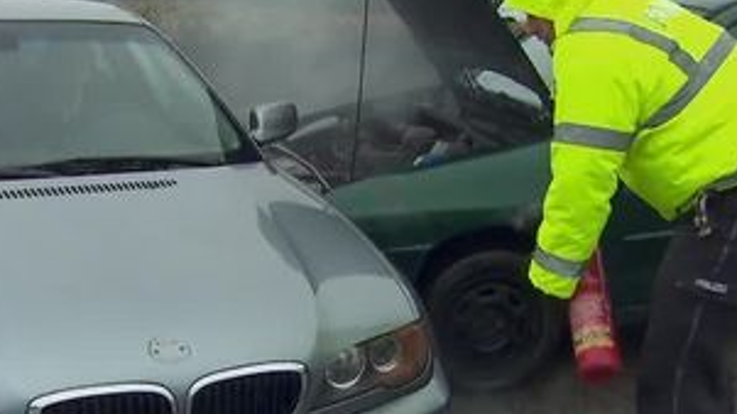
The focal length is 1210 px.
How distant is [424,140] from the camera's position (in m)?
4.87

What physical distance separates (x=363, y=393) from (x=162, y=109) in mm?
1442

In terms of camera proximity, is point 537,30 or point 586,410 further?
point 586,410

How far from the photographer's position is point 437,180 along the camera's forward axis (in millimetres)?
4342

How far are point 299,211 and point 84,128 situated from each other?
0.75m

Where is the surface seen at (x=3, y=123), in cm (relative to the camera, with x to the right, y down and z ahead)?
(-110, -25, 359)

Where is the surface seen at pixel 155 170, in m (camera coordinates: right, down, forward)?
(-0.63, -0.11, 3.55)

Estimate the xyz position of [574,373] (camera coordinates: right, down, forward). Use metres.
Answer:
(0.79, 0.64, 4.66)

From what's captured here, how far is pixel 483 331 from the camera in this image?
14.5 feet

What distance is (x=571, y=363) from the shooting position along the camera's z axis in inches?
187

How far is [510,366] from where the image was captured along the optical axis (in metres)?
4.46

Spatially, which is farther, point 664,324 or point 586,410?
point 586,410

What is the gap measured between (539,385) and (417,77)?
1409 millimetres

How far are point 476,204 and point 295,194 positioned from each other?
0.93m

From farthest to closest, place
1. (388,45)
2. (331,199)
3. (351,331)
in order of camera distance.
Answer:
(388,45) > (331,199) > (351,331)

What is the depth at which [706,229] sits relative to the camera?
9.91 feet

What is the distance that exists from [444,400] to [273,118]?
149 cm

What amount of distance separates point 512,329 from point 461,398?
31cm

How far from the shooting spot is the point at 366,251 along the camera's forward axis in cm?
329

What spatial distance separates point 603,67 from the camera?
2829 millimetres

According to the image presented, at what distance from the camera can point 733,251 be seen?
118 inches

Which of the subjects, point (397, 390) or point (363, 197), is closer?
point (397, 390)

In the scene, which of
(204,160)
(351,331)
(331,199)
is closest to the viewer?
(351,331)
